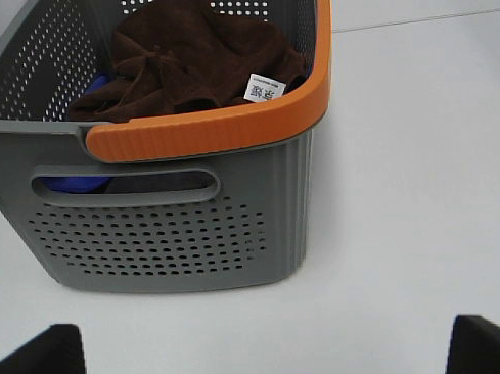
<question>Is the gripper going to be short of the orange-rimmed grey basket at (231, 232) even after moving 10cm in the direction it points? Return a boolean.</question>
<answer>True</answer>
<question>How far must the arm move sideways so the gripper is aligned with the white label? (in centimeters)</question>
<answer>Right 0.6cm</answer>
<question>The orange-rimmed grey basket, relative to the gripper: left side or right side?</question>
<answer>Left</answer>
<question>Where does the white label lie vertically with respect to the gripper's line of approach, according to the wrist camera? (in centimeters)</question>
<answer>Up 2.1cm</answer>
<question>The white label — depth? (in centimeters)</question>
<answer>48.2cm</answer>
